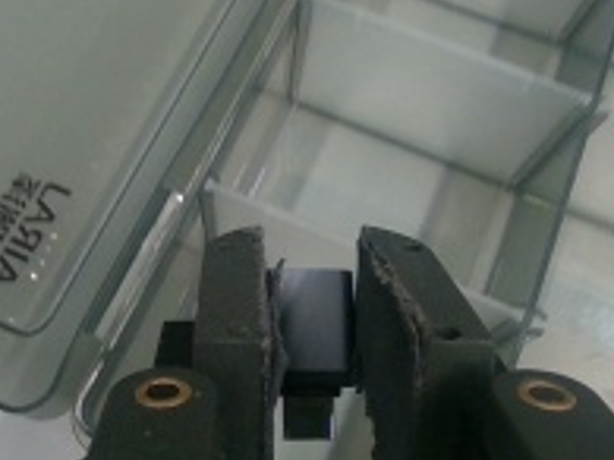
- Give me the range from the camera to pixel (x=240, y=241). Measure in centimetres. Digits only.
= 10.0
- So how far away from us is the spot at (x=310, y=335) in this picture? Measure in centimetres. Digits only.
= 9.0
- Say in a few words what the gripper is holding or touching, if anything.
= A small dark grey block
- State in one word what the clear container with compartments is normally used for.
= Storage
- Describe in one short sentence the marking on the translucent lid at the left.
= It has dark printed lettering that appears upside down.
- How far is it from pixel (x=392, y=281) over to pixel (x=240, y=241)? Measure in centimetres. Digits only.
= 2.5
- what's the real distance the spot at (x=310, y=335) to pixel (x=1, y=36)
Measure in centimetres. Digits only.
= 14.0
